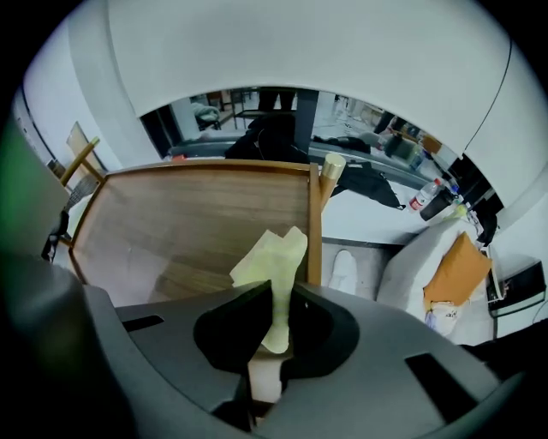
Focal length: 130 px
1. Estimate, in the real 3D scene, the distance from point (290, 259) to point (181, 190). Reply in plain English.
A string stretched from point (290, 259) to point (181, 190) would measure 0.195 m.
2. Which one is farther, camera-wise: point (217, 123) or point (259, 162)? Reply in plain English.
As for point (217, 123) and point (259, 162), the farther away is point (217, 123).
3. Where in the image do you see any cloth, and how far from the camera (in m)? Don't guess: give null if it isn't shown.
(272, 253), 0.126 m
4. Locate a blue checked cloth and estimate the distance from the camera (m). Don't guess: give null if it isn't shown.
null
